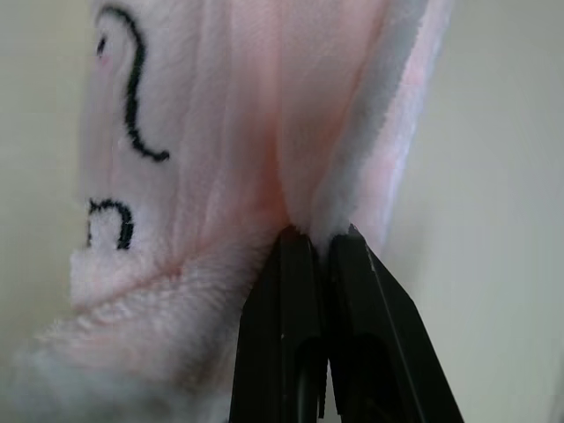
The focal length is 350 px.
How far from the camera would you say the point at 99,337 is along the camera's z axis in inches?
3.06

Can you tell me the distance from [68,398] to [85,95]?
6.9 cm

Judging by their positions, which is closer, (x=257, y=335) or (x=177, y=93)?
(x=257, y=335)

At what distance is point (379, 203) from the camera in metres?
0.121

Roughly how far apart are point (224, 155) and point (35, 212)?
4.8 centimetres

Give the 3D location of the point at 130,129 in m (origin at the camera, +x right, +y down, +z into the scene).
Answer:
(-0.036, -0.020, 0.084)

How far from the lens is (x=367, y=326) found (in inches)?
2.37

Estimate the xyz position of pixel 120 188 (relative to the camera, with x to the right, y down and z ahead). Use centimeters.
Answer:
(-3.9, -0.6, 8.5)

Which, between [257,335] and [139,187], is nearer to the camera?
[257,335]

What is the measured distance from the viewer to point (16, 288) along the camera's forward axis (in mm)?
81

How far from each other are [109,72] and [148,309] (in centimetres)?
5.7

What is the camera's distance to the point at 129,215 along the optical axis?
8.5 cm

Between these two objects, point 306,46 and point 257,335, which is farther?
point 306,46

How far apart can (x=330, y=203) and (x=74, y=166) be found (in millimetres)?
63

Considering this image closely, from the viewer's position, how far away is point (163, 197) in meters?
0.087

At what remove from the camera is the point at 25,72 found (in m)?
0.082

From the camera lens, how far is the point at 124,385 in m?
0.078

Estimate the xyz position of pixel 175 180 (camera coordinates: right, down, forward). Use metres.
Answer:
(-0.026, -0.008, 0.088)

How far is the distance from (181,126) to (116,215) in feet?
0.089

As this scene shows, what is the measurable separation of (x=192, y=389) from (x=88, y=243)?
43mm

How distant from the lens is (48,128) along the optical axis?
84 millimetres
